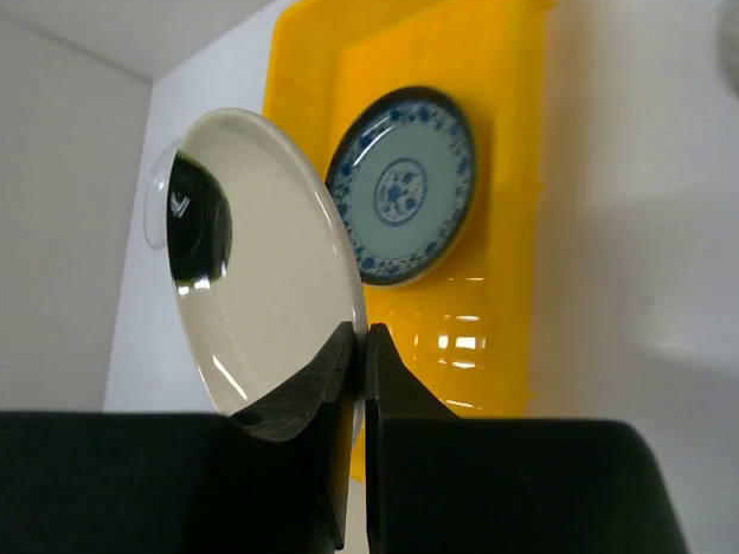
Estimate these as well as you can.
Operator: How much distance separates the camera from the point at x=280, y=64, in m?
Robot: I'd say 0.43 metres.
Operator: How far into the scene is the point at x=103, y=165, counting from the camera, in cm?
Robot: Depth: 74 centimetres.
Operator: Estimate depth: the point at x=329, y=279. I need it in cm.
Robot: The point at x=329, y=279 sits about 17 centimetres away.
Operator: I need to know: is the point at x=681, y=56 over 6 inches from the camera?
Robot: yes
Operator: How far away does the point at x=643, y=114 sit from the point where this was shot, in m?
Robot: It's about 0.26 metres away.
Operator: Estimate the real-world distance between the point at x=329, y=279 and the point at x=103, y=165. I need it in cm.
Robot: About 72 centimetres.
